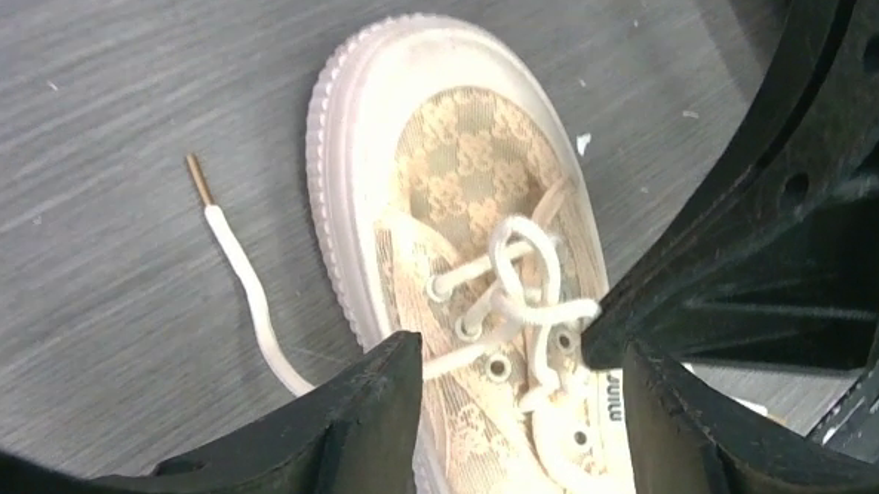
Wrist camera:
Q: What's the horizontal offset of the shoe at (458, 239) from the tool tip in this view? In m, please.
A: Left by 0.022 metres.
Q: Determine the axial distance between the fingertips and the shoe at (458, 239). In m, please.
A: Around 0.068 metres.
